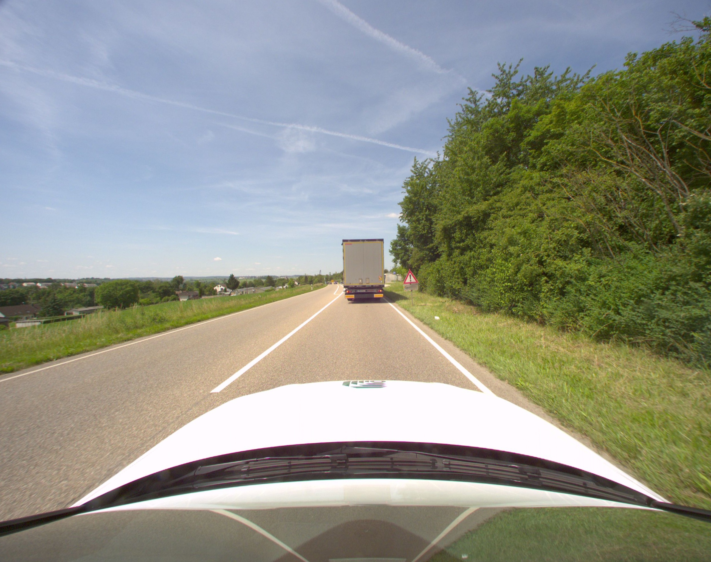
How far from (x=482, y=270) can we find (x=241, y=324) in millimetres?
10125

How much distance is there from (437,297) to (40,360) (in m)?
16.1

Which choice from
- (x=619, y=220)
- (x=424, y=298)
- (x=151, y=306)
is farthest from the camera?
(x=424, y=298)

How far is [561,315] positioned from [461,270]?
7.55 metres

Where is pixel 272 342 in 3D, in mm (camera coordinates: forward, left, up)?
(6422, 2120, -1505)

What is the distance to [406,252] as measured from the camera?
47.3 meters

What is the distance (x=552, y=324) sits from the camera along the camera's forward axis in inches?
250

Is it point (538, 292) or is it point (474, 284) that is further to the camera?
point (474, 284)

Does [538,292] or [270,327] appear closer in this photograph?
[538,292]

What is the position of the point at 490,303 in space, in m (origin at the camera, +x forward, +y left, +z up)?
(10.45, -5.10, -0.94)

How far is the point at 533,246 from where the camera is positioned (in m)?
8.00

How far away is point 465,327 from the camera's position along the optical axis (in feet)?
25.0

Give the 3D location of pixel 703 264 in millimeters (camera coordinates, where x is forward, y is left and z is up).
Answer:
(3875, -5000, 216)

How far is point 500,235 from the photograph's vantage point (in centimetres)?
923

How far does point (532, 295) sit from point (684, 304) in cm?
364

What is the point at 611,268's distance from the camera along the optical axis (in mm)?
6063

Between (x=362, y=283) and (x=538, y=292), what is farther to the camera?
(x=362, y=283)

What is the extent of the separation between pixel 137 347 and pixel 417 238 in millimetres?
22706

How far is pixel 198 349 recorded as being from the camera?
6320 mm

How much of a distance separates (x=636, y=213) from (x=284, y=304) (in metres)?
17.1

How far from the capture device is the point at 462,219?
43.8ft

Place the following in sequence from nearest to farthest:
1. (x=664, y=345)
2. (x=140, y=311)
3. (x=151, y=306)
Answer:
(x=664, y=345) < (x=140, y=311) < (x=151, y=306)

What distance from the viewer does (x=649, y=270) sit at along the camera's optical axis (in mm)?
4868
